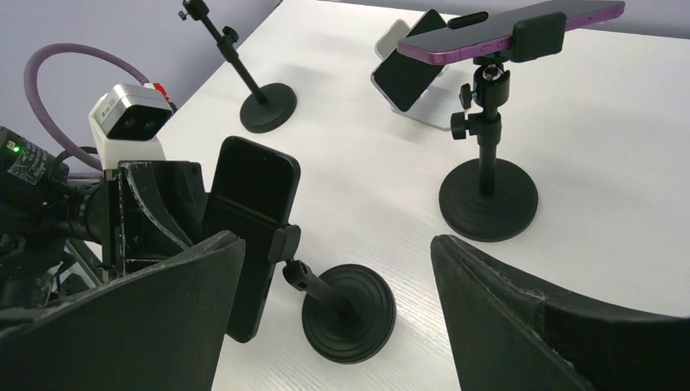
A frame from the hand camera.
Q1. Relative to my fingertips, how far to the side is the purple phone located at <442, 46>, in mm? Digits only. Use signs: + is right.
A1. 67

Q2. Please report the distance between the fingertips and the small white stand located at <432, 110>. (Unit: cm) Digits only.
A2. 42.2

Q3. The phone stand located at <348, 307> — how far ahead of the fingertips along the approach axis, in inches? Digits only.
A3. 3.0

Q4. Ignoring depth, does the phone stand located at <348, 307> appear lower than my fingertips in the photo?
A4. yes

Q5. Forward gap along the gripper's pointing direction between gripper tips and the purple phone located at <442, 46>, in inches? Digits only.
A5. 5.4

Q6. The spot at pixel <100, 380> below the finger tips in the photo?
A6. yes

